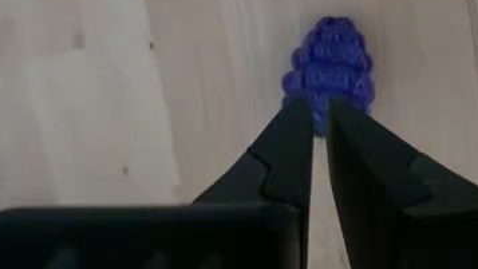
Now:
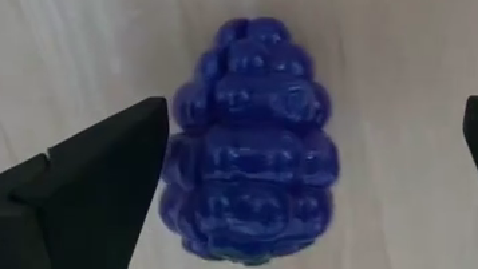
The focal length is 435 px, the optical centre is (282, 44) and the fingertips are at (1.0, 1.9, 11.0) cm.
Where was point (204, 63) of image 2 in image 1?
[309, 36]
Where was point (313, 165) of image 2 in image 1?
[361, 86]
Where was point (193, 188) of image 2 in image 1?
[299, 91]
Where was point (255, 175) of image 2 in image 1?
[331, 84]
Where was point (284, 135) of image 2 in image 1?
[346, 70]
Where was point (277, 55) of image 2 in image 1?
[347, 35]
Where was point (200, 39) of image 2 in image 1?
[307, 24]
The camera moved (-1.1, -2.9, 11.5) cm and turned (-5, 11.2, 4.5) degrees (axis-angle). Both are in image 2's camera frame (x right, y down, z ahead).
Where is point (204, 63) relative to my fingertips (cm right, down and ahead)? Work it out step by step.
In image 1: (309, 36)
Lens distortion: small
Corrected for the turn = (309, 36) rotated by (5, -11.2, -4.5) degrees = (221, -1)
Parallax in y = -1 - 63 = -64 px
Pixels from centre = -1 - 44 = -45 px
Depth = (focal length × move down - pixels from centre × move ahead) / parallax = (435 × (-2.9) - (-45) × 11.5) / (-64) = (-1261.5 - (-517.5)) / (-64) = -744 / (-64) = 11.6 cm
Right of the camera = (x - centre x) × depth / focal length = (204 - 282) × 11.6 / 435 = -2.1 cm
Down from the camera = (y - centre y) × depth / focal length = (63 - 44) × 11.6 / 435 = 0.5 cm
From the fingertips = (right, down, depth) - fingertips = (-2.1, 0.5, 11.6) - (1.0, 1.9, 11.0) = (-3.1, -1.4, 0.6) cm
Is that point where the fingertips would close? maybe
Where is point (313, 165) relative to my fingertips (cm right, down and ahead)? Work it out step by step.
In image 1: (361, 86)
Lens distortion: small
Corrected for the turn = (361, 86) rotated by (5, -11.2, -4.5) degrees = (277, 45)
Parallax in y = 45 - 165 = -120 px
Pixels from centre = 45 - 44 = 1 px
Depth = (focal length × move down - pixels from centre × move ahead) / parallax = (435 × (-2.9) - 1 × 11.5) / (-120) = (-1261.5 - 11.5) / (-120) = -1273 / (-120) = 10.6 cm
Right of the camera = (x - centre x) × depth / focal length = (313 - 282) × 10.6 / 435 = 0.8 cm
Down from the camera = (y - centre y) × depth / focal length = (165 - 44) × 10.6 / 435 = 2.9 cm
From the fingertips = (right, down, depth) - fingertips = (0.8, 2.9, 10.6) - (1.0, 1.9, 11.0) = (-0.2, 1.0, -0.4) cm
Is that point where the fingertips would close? yes
